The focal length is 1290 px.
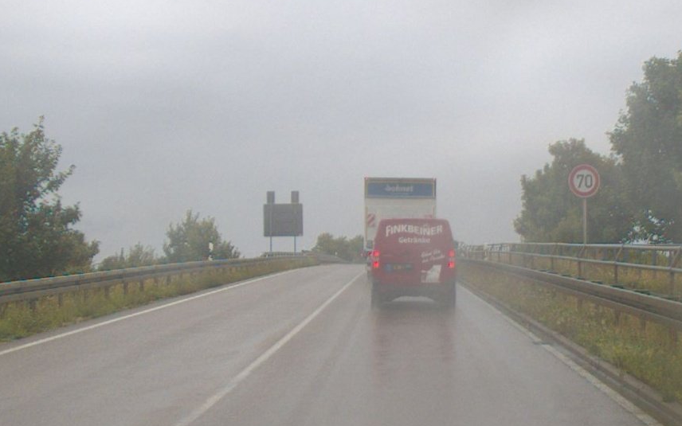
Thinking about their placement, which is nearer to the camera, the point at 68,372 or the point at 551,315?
the point at 68,372

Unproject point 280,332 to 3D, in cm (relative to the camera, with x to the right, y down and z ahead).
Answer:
(-95, 182, 2065)

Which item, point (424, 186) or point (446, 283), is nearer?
point (446, 283)

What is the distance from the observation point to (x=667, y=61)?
42.1 m

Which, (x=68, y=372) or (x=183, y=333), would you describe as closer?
(x=68, y=372)

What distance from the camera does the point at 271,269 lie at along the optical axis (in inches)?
2441

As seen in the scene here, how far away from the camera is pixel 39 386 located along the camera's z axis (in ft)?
44.4

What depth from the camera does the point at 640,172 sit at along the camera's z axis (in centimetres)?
4097

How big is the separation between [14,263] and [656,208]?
19.7 meters

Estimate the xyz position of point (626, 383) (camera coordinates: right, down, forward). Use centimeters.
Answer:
(296, 169, 1313)

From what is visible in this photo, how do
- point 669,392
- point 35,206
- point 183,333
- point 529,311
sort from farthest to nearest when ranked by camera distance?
1. point 35,206
2. point 529,311
3. point 183,333
4. point 669,392

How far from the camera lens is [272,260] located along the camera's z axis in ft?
204

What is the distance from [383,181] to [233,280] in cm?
611

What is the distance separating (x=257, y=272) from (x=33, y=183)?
608 inches

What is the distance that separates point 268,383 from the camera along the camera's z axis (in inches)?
527

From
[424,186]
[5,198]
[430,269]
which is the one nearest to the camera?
[430,269]

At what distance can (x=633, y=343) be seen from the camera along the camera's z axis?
1461 centimetres

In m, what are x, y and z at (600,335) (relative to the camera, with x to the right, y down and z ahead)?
(3.36, 1.52, 16.47)

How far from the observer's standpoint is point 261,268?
180 feet

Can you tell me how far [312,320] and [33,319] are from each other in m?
4.94

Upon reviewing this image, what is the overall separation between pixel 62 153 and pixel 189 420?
2887 cm

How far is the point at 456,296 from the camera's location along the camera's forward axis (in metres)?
26.9

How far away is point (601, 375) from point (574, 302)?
961 cm
